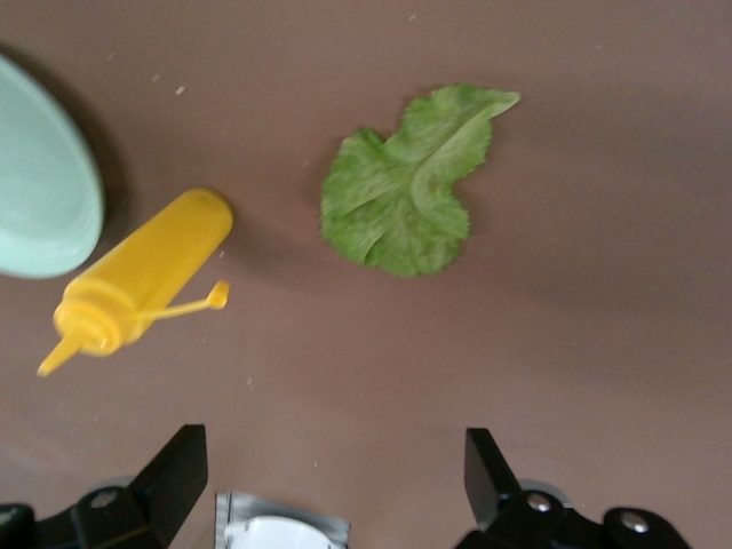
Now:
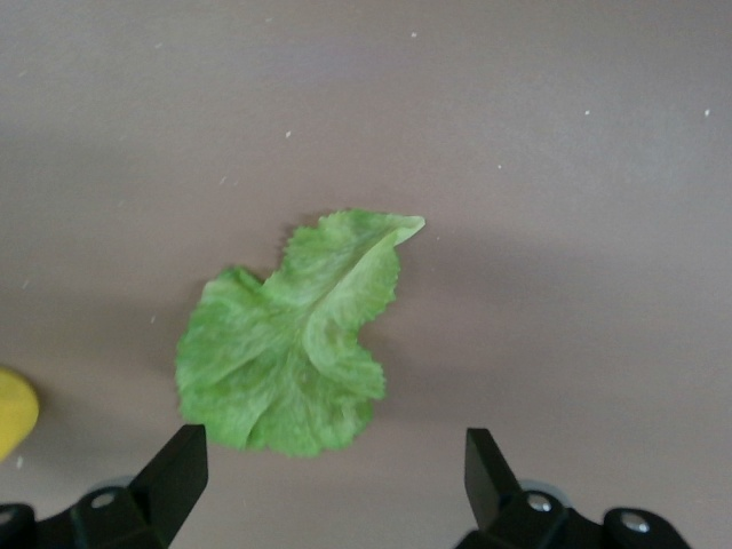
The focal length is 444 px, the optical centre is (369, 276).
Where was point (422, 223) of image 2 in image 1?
[517, 99]
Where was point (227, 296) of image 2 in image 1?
[357, 150]
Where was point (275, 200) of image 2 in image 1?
[398, 75]
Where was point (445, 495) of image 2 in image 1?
[509, 322]
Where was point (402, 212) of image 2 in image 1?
[501, 87]
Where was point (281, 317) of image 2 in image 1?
[396, 169]
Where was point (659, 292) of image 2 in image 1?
out of view
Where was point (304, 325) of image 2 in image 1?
[413, 177]
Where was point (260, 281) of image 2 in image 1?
[382, 140]
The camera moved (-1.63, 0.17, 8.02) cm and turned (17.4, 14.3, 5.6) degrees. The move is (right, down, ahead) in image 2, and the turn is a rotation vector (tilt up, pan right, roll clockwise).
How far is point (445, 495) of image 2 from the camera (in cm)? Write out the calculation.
Same point in image 1: (509, 322)
Lens distortion: small
Without the rotation = (509, 322) rotated by (-17.4, -14.3, -5.6) degrees = (410, 452)
Parallax in y = 452 - 495 = -43 px
Pixels from centre = 452 - 276 = 176 px
Depth = (focal length * move down - pixels from centre * move ahead) / parallax = (444 * 0.17 - 176 * 8.02) / (-43) = (75.48 - 1411.52) / (-43) = -1336.04 / (-43) = 31.1 cm
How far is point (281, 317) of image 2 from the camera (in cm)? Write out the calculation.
Same point in image 1: (396, 169)
Lens distortion: small
Without the rotation = (396, 169) rotated by (-17.4, -14.3, -5.6) degrees = (280, 309)
Parallax in y = 309 - 317 = -8 px, too small to triangulate
Depth: about 23.8 cm
